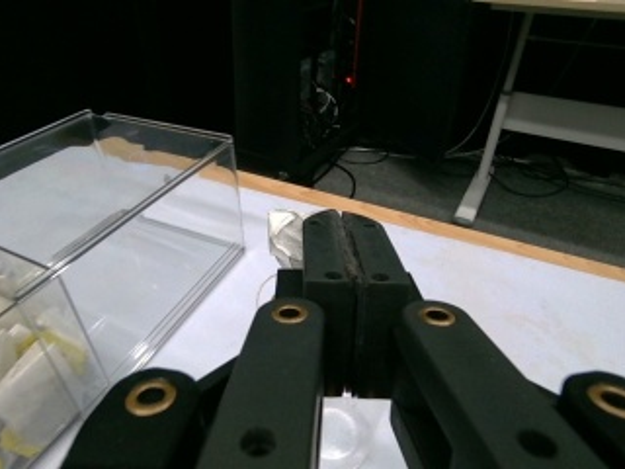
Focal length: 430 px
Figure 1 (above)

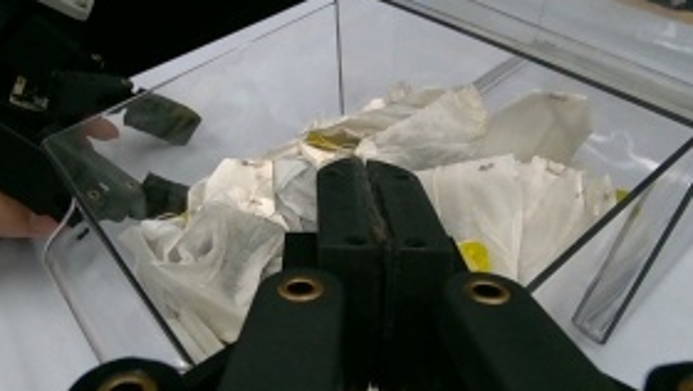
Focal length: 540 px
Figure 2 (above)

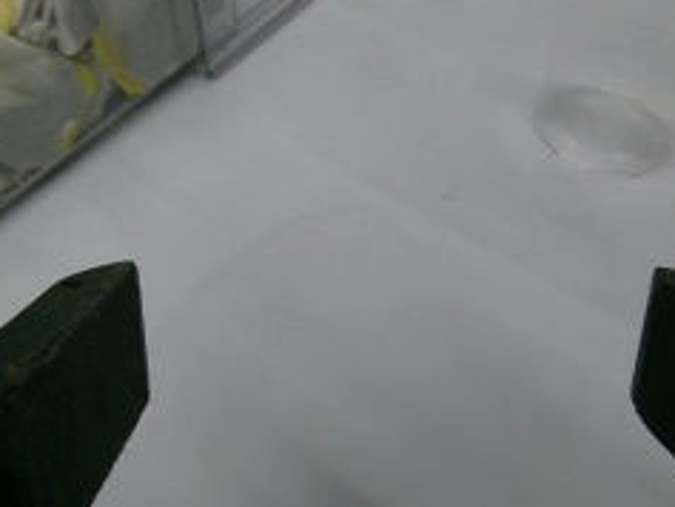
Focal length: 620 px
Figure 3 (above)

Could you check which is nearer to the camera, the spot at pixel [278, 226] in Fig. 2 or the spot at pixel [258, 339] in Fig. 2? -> spot at pixel [258, 339] in Fig. 2
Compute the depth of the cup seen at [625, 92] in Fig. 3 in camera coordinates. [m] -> 0.196
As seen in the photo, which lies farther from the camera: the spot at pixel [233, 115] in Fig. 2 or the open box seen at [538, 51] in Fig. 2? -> spot at pixel [233, 115] in Fig. 2
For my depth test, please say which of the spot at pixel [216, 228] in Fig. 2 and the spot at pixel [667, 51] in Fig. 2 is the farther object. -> spot at pixel [667, 51] in Fig. 2
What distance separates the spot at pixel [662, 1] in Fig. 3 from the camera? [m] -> 0.173
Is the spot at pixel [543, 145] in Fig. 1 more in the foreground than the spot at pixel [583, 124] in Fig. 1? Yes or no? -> No
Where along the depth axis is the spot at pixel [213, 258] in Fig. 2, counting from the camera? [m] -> 0.178
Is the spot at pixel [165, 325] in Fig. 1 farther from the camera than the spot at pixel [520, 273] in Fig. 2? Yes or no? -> Yes
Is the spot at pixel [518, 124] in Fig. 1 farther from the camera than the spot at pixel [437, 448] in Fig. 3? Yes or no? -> Yes
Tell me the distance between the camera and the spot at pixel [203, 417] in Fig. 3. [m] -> 0.158
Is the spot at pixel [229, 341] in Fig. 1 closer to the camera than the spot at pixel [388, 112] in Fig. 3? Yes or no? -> No
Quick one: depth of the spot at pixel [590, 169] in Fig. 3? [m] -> 0.213
